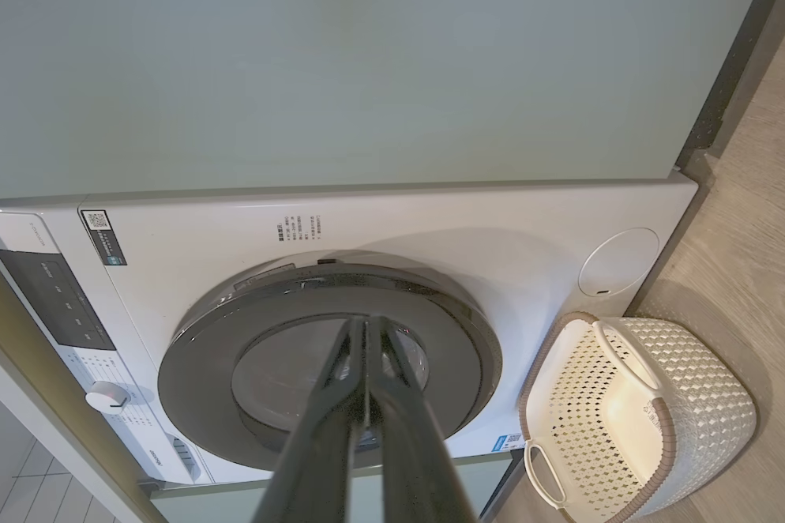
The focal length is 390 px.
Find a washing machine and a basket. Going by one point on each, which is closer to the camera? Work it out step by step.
Washing machine: pixel (191, 292), depth ~ 42.4 cm
Basket: pixel (636, 407), depth ~ 58.0 cm
Depths: 42.4 < 58.0
Answer: washing machine
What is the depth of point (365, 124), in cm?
34.2
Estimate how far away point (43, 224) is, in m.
0.352
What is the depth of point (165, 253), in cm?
38.8
